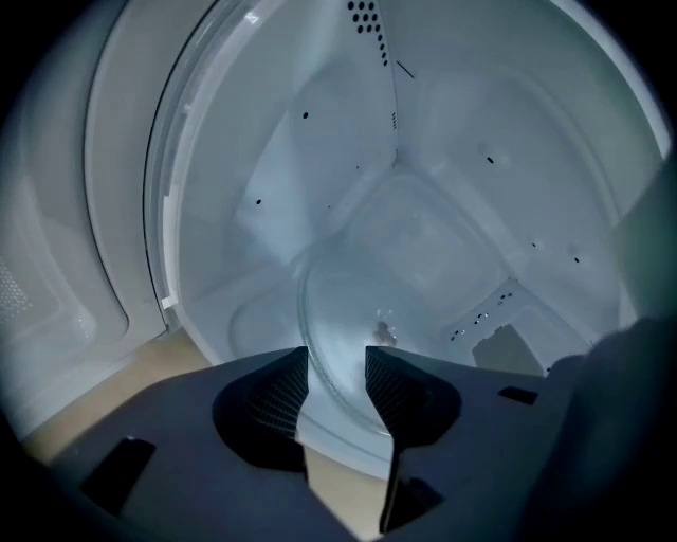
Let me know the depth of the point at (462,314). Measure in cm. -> Roughly 21.5 centimeters
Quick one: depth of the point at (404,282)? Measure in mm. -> Roughly 227 millimeters
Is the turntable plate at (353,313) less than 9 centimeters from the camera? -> Nope
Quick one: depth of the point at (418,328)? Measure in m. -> Roughly 0.211 meters
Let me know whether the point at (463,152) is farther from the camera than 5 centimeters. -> Yep
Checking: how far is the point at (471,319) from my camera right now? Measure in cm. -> Roughly 21.2 centimeters
